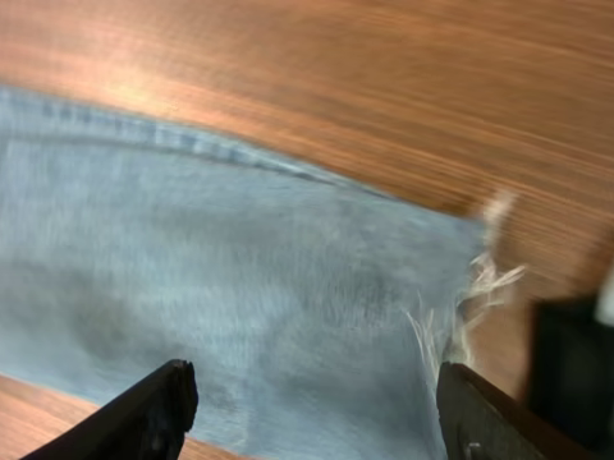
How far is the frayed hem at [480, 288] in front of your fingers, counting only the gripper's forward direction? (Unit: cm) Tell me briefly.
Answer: 11.6 cm from the fingertips.
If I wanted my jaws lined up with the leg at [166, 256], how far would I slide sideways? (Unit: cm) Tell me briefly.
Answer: My estimate is 9.1 cm left.
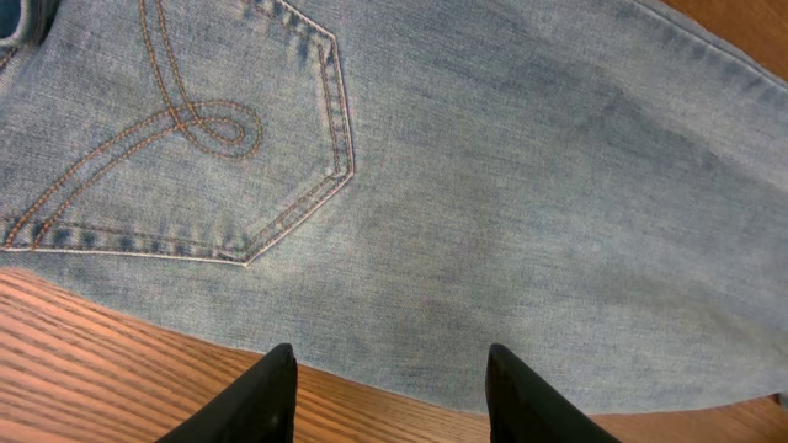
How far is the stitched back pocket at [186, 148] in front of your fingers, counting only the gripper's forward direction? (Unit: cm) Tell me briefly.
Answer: 10.8 cm from the fingertips.
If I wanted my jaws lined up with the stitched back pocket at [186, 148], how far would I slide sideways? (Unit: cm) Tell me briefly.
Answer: My estimate is 9.5 cm left.
